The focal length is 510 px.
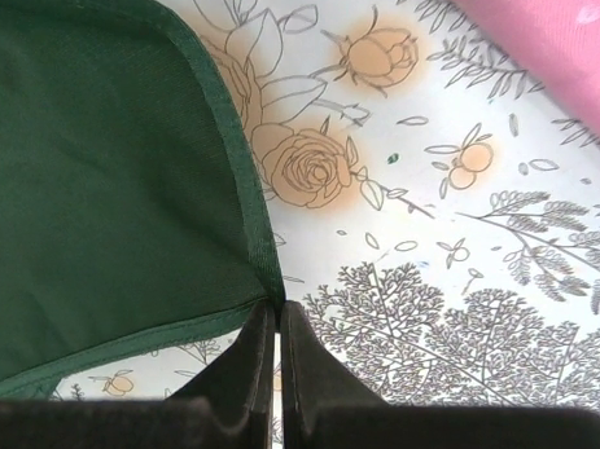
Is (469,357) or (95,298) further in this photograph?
(469,357)

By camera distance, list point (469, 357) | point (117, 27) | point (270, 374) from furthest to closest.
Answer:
point (469, 357), point (117, 27), point (270, 374)

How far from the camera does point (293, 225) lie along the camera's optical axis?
173mm

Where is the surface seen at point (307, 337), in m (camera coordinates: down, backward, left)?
(0.025, -0.113, -0.002)

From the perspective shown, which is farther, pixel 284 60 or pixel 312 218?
pixel 312 218

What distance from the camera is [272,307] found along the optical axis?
14.6cm

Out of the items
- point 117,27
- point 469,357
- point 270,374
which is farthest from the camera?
point 469,357

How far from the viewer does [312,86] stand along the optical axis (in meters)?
0.149

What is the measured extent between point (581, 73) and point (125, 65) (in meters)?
0.120

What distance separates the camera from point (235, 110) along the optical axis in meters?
0.146

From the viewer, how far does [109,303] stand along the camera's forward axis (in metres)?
0.178

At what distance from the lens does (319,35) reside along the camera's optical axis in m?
0.141

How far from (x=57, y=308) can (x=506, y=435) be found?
0.586 ft

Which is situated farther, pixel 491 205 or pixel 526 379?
pixel 526 379

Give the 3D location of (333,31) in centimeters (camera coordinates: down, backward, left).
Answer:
(-5.3, -14.1, -0.9)

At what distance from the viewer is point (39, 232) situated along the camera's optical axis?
0.164 metres

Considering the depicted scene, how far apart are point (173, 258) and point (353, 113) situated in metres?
0.075

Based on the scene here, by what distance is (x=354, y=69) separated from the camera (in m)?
0.147

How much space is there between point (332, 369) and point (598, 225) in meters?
0.129

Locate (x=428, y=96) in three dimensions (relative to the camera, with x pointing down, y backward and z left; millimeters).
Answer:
(-37, -151, -37)

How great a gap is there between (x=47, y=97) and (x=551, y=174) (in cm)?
15.5

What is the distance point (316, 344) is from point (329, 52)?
8.2 cm

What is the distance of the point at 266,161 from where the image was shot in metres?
0.161
